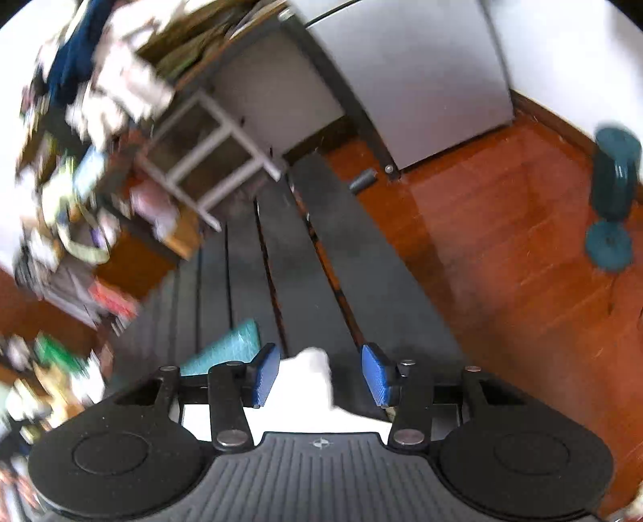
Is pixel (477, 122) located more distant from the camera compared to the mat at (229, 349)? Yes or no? Yes
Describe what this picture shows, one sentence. A black two-fingered gripper with blue pads is over a dark surface with a white cloth and a teal item, in a cluttered room with a reddish-brown floor.
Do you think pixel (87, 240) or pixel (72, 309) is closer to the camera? Pixel (87, 240) is closest.
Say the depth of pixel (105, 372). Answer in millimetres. I'd estimate 456 millimetres.
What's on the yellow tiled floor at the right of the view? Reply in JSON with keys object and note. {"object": "dark teal cylindrical item with a round base", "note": "the floor is reddish-brown, not yellow"}
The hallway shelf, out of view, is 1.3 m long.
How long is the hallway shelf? The hallway shelf is 1.3 m long.
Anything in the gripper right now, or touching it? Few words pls Possibly touching white cloth; grip unclear
